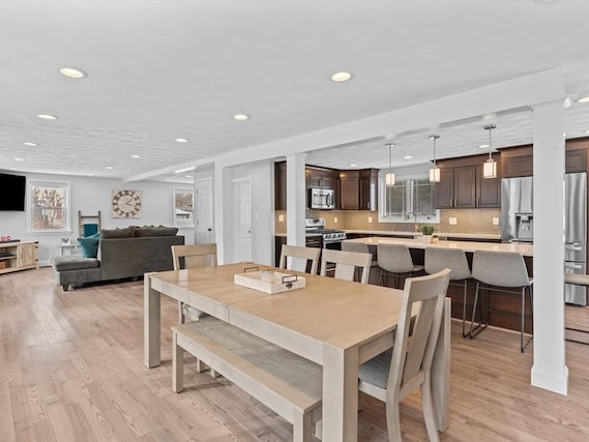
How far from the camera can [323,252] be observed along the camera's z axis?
2897 millimetres

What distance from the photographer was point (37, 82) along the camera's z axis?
2.58m

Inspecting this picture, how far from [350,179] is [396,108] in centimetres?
449

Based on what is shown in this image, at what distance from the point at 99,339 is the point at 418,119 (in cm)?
381

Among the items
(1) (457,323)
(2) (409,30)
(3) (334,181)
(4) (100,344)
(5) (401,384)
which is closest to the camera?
(5) (401,384)

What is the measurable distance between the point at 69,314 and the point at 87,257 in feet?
6.66

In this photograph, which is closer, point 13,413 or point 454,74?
point 13,413

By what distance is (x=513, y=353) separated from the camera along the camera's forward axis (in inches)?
123

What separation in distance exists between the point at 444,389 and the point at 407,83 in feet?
7.24

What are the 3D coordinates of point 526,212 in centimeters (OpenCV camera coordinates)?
(335, -12, 505)

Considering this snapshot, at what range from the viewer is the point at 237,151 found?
219 inches

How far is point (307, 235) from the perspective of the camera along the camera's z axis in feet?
21.7

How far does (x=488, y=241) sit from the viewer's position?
5.66 metres

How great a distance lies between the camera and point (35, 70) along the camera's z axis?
2385 mm

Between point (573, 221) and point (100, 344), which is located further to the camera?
point (573, 221)

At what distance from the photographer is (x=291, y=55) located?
2259mm

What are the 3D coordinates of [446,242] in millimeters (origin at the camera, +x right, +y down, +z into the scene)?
(1973, 283, 4495)

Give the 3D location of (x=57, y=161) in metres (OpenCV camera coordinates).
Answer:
(-4.56, -1.13, 6.35)

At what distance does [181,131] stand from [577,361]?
4.67m

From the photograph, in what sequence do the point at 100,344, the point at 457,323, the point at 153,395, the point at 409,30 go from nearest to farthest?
the point at 409,30 < the point at 153,395 < the point at 100,344 < the point at 457,323

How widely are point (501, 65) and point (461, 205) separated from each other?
4.09 m

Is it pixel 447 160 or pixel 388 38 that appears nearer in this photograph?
pixel 388 38

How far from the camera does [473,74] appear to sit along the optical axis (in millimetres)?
2584
